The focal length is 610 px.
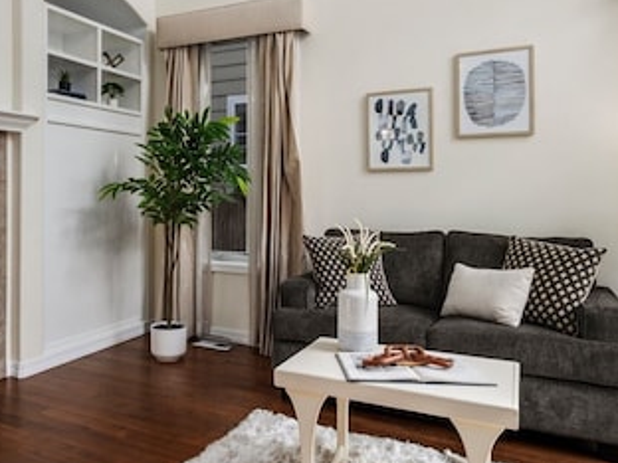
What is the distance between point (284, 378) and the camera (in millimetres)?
2393

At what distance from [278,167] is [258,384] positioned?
151 centimetres

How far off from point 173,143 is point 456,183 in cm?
192

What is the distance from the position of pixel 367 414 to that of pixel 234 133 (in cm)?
232

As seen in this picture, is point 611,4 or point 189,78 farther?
point 189,78

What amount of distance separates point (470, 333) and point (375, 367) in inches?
41.2

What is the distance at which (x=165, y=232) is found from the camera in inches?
182

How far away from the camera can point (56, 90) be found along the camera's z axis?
13.8 ft

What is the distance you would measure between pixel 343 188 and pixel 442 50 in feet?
3.78

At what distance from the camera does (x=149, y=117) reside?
194 inches

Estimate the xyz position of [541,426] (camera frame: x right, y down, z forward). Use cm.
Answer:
(104, 88, 320)

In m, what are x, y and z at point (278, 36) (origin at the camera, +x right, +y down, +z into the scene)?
(-0.23, -1.43, 4.36)

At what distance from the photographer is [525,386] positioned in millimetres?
3219

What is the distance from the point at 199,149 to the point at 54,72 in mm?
1305

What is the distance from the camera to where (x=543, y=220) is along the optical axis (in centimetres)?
405

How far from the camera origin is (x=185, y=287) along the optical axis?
15.7ft

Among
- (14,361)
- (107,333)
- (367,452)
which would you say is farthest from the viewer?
(107,333)

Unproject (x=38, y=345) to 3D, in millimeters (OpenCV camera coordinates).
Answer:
(-1773, 746, 3882)

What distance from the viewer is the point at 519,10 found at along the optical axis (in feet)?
13.0

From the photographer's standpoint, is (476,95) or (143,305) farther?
(143,305)

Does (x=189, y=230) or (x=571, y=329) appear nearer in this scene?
(x=571, y=329)

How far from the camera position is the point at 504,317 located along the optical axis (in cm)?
342

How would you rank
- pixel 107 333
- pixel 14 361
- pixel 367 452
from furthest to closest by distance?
pixel 107 333 → pixel 14 361 → pixel 367 452
